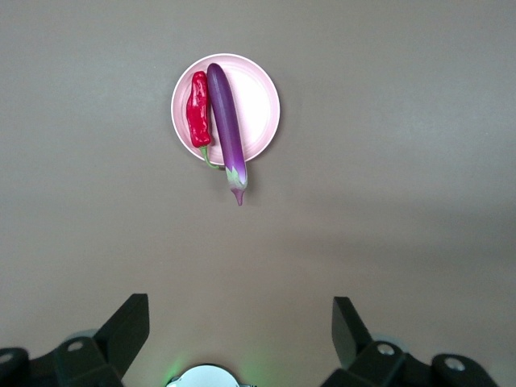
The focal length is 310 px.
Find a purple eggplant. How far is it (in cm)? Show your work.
Position in the image: (219, 90)
Endpoints: (213, 63), (243, 194)
Apparent span = √((243 − 213)² + (194 − 63)²) = 134 px
True span ≈ 23.4 cm
Distance = focal length × true span ÷ apparent span = 310 × 23.4 ÷ 134 = 54.1 cm
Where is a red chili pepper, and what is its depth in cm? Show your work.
Position in the image: (197, 105)
Endpoints: (193, 74), (204, 159)
Apparent span = √((204 − 193)² + (159 − 74)²) = 86 px
True span ≈ 15.1 cm
Distance = focal length × true span ÷ apparent span = 310 × 15.1 ÷ 86 = 54.4 cm
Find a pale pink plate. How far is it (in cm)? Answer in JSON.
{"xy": [255, 94], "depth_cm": 58.1}
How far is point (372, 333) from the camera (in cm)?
67.6
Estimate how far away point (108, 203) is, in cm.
62.6
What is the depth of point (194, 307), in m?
0.666
